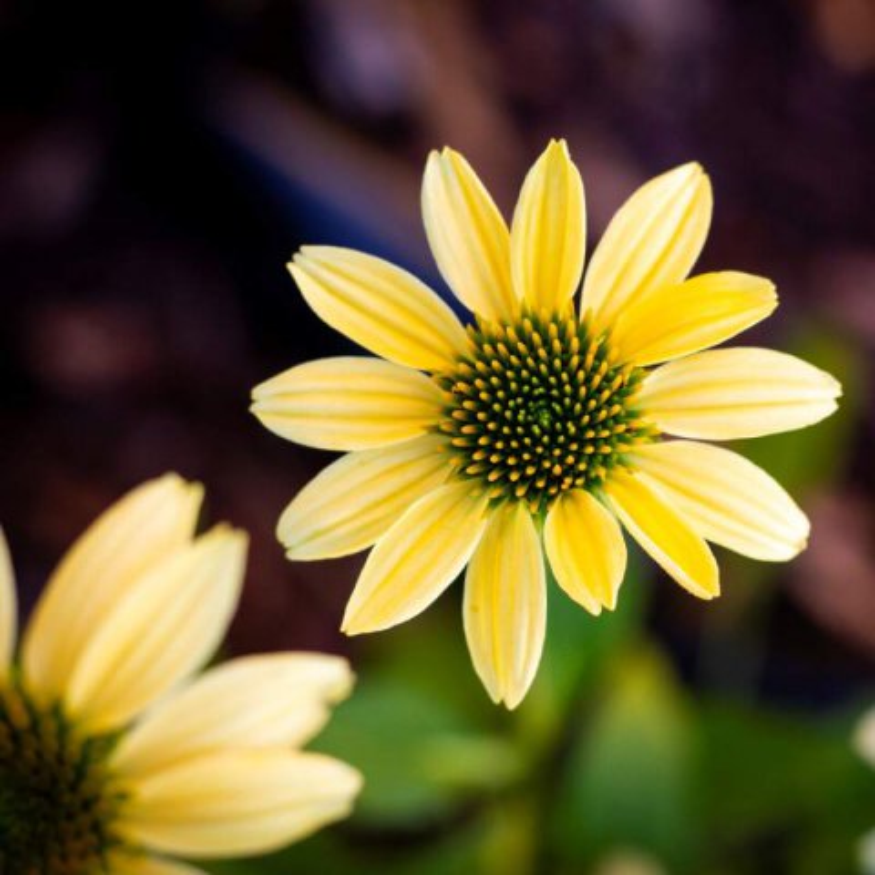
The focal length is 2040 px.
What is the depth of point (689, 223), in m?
0.256
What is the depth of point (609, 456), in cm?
27.4
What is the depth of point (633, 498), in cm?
26.1
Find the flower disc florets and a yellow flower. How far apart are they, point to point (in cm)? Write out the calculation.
Flower disc florets: pixel (540, 407), depth ≈ 28.2 cm
Yellow flower: pixel (538, 411), depth ≈ 28.1 cm
Difference across the image ≈ 0.1 cm
Depth difference = 28.2 - 28.1 = 0.1 cm
Distance = sqrt(difference across the image^2 + depth difference^2) = sqrt(0.1^2 + 0.1^2) = 0.1 cm
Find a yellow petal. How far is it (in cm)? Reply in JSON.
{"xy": [237, 802], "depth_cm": 27.0}
